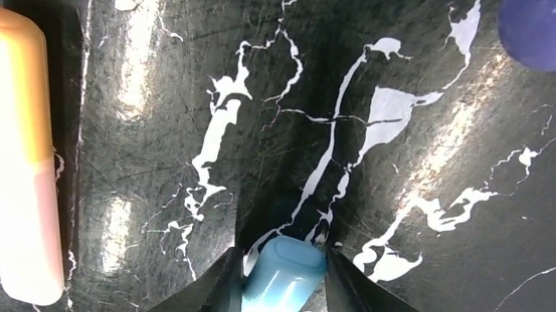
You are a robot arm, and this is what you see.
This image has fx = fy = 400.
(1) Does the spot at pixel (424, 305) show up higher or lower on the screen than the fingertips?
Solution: Lower.
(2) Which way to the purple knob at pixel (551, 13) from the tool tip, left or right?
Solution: Right.
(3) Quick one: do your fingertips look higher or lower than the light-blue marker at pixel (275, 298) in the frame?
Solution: Higher.
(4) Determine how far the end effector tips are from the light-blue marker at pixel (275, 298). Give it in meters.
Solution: 0.017 meters.
